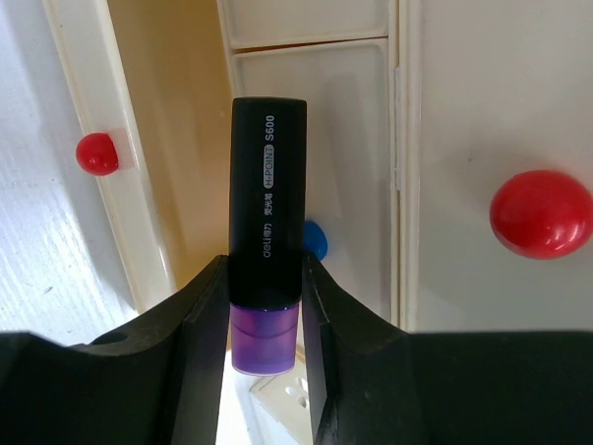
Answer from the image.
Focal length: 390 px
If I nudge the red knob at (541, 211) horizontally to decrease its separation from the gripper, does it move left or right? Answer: left
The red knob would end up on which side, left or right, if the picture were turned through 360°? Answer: right
